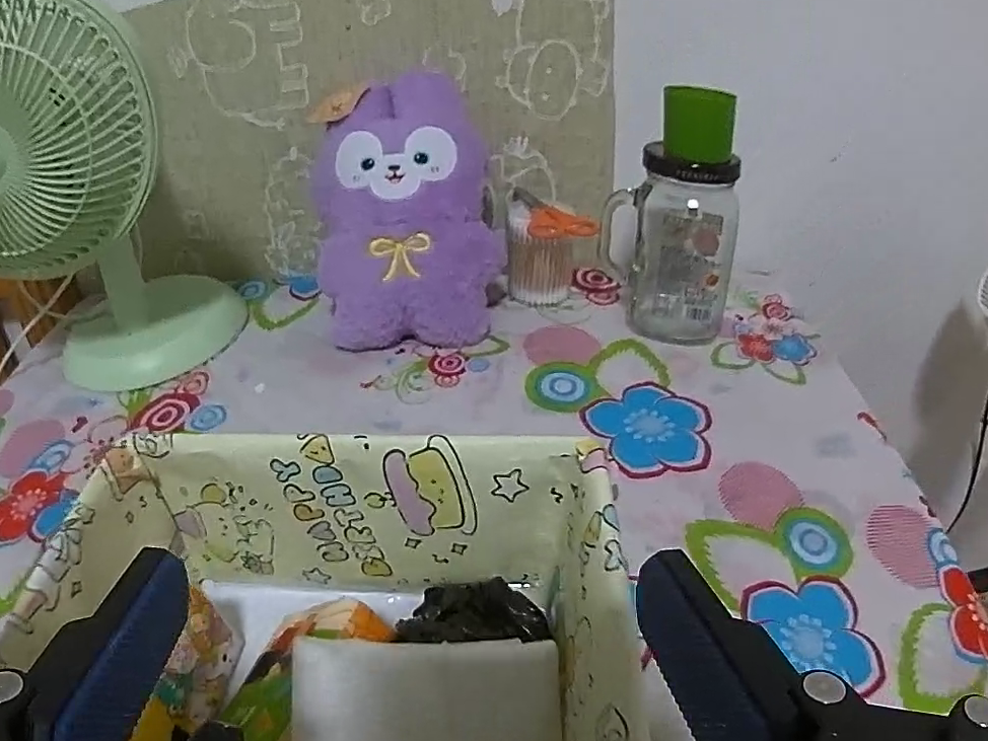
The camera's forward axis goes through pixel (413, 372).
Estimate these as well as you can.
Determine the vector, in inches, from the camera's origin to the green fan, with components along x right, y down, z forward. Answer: (-9.1, -6.6, 11.3)
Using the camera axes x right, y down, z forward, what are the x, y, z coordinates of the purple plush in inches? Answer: (0.1, -3.6, 17.0)
